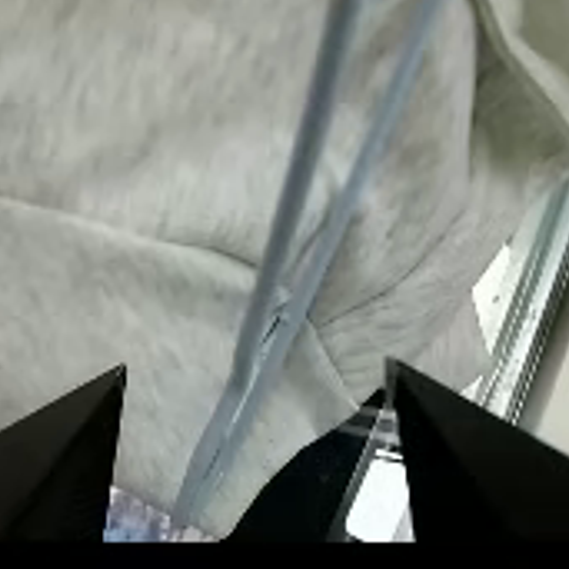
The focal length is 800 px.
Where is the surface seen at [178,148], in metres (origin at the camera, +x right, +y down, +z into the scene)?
(-0.029, -0.037, 0.217)

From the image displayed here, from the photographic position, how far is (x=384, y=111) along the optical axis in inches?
9.35

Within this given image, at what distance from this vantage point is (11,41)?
202 mm

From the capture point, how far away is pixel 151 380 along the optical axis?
0.23m

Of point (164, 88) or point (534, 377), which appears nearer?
point (164, 88)

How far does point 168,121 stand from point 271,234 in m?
0.04

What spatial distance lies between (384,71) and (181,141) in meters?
0.06

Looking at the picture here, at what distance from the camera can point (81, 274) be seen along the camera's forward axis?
21.8 centimetres

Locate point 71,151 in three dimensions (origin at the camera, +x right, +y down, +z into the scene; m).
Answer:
(-0.057, -0.036, 0.211)

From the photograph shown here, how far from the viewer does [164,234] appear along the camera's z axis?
21.6cm

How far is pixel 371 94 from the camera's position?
9.20 inches

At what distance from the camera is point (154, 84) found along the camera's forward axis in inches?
8.28

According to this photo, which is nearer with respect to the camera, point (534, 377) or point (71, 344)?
point (71, 344)

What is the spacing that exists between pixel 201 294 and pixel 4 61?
0.265 feet

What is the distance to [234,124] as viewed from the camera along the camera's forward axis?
0.22 metres

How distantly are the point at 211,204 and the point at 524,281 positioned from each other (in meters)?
0.20

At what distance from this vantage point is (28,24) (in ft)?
0.66

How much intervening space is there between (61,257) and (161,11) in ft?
0.23

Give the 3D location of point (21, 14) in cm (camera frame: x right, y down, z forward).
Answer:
(-6.7, -6.9, 20.1)

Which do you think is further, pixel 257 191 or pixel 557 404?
pixel 557 404

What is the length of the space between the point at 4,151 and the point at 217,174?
58mm
